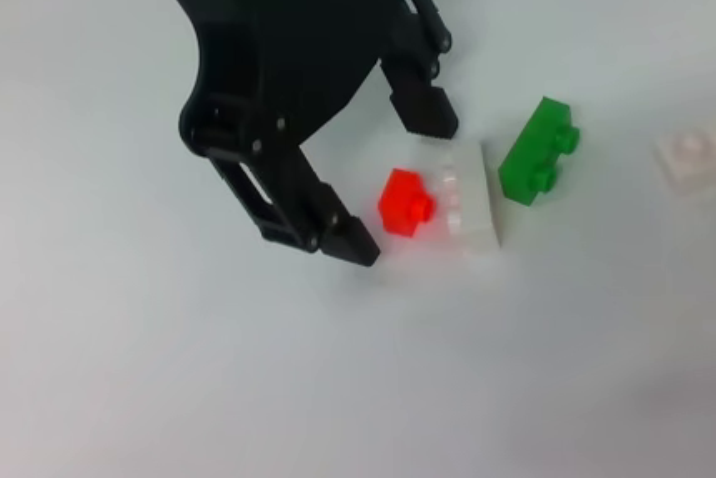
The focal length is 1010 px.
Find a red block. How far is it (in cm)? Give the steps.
Position in the image: (407, 200)
Edge pixels: (400, 235), (416, 172)
Size in the image = √((416 - 400)² + (235 - 172)²) = 65 px
Actual size ≈ 2.1 cm
Depth = focal length × actual size / size in the image = 1010 × 2.1 / 65 = 32.6 cm
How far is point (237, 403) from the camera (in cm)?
30.6
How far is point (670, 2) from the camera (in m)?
0.349
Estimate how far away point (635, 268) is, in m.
0.295
